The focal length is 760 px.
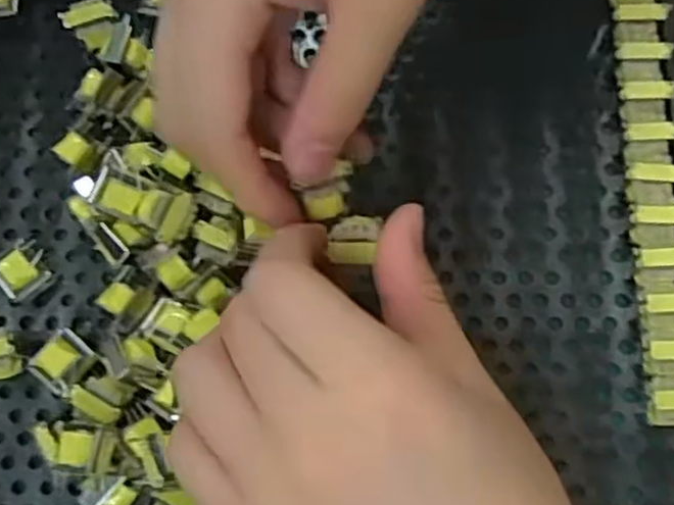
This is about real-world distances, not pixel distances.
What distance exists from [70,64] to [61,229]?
0.233 feet

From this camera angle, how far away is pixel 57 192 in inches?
12.03

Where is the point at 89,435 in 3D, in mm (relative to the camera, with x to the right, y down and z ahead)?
(-81, 60, 249)

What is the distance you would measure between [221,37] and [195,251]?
101mm

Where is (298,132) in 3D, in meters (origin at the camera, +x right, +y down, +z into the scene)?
(-0.011, -0.035, 0.224)

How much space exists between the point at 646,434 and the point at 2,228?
25.8 centimetres

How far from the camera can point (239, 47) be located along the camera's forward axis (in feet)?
0.671

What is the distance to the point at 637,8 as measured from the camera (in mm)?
297

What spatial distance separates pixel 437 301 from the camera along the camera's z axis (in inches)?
8.55

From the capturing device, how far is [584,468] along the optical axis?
0.888ft

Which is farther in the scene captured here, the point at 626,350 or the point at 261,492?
the point at 626,350

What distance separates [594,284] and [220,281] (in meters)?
0.141

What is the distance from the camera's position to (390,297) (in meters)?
0.217

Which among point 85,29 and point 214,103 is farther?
point 85,29

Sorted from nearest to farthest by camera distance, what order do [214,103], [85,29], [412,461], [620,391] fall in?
[412,461]
[214,103]
[620,391]
[85,29]

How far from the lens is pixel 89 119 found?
0.300 metres

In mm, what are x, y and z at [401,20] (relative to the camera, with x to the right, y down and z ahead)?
(18, -64, 212)

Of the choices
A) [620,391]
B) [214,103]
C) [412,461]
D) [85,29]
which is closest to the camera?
[412,461]

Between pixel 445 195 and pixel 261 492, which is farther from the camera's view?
pixel 445 195

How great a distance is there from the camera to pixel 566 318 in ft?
0.935

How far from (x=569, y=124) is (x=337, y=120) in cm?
12.8

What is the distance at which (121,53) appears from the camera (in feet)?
0.986

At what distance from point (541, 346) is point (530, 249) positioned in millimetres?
38
